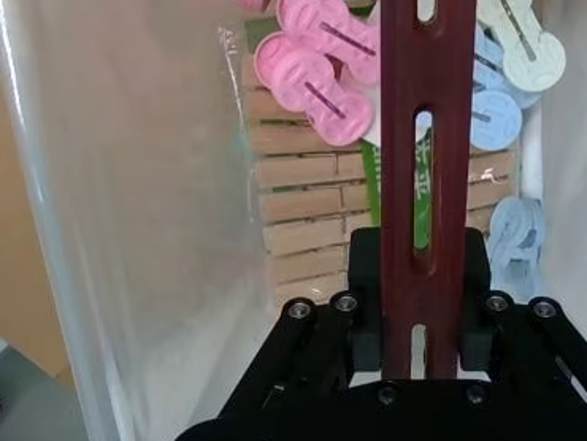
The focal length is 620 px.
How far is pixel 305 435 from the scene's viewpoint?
4.58 inches

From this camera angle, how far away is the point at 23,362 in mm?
1155

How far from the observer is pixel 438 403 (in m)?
0.119

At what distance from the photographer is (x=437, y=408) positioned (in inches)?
4.64

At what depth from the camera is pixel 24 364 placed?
115.6cm

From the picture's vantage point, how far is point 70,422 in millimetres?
1211
